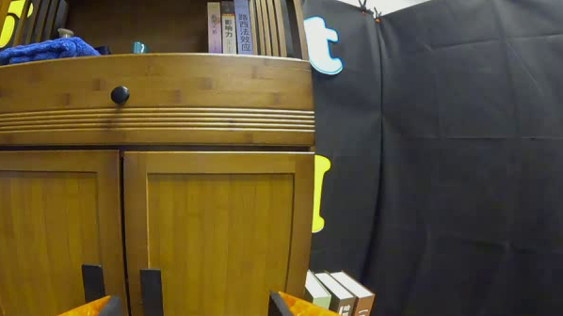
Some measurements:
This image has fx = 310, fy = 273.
What is the depth value of point [124, 254]?
[A] 117 mm
[B] 613 mm
[C] 353 mm
[D] 203 mm
[C] 353 mm

How far into the scene is point [310, 23], counting from the camera?
[A] 2472 mm
[B] 5418 mm
[C] 1128 mm
[D] 11878 mm
[C] 1128 mm

depth from camera for point [214, 229]
[A] 190 mm
[B] 391 mm
[B] 391 mm

depth of point [227, 7]
[A] 647 mm
[B] 983 mm
[A] 647 mm

Which is the more faraway one, point [106, 23] or point [385, 144]?
[A] point [106, 23]
[B] point [385, 144]
[B] point [385, 144]

